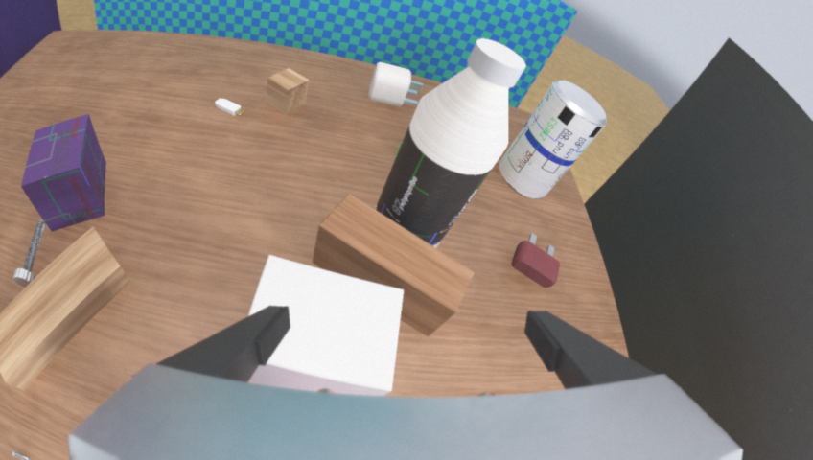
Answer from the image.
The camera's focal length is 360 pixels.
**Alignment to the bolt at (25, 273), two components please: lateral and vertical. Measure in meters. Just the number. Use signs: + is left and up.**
+0.273, +0.005

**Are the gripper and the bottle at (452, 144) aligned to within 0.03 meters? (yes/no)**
No.

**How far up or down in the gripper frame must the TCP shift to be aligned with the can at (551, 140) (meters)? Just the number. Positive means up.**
+0.088

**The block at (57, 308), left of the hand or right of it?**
left

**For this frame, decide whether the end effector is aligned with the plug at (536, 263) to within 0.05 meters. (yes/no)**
No.

